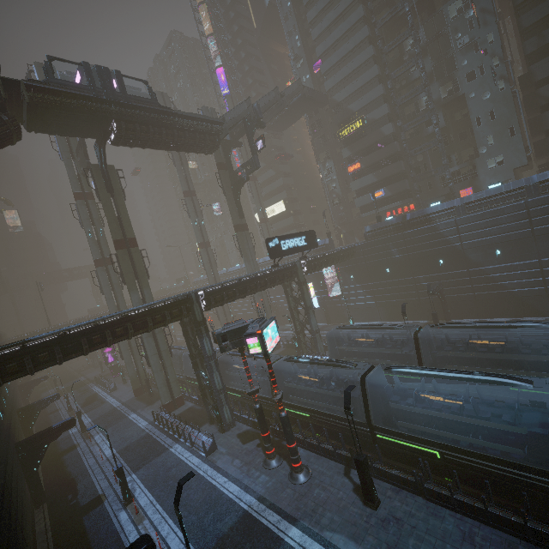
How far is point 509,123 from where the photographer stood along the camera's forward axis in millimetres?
35438

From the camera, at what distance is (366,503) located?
13281 mm

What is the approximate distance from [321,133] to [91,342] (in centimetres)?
5124

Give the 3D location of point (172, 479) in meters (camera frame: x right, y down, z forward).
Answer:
(-7.06, 14.21, 19.06)

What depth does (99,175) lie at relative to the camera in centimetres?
2820

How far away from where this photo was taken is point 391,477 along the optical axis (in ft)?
46.1

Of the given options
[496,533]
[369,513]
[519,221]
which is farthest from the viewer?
[519,221]

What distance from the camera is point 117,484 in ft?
65.9

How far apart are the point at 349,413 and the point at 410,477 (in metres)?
4.53

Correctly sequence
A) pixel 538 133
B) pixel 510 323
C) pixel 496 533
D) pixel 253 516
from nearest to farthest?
1. pixel 496 533
2. pixel 253 516
3. pixel 510 323
4. pixel 538 133

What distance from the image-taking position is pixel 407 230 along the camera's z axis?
3547 centimetres

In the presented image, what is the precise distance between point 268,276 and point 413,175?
30.8m

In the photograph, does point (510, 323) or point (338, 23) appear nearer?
point (510, 323)

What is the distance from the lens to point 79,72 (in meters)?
24.8

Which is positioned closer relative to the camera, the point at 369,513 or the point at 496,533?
the point at 496,533

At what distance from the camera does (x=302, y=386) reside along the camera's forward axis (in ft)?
64.6

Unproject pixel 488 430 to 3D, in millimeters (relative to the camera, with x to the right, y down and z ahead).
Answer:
(10380, 7551, 13312)

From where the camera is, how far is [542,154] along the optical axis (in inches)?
1382

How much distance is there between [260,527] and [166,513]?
6353 millimetres

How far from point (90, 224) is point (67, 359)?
25404 mm

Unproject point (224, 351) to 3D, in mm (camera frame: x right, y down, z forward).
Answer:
(-3128, 4785, 17109)

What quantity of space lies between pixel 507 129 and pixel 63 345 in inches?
2071

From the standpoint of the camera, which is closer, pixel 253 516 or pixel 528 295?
pixel 253 516
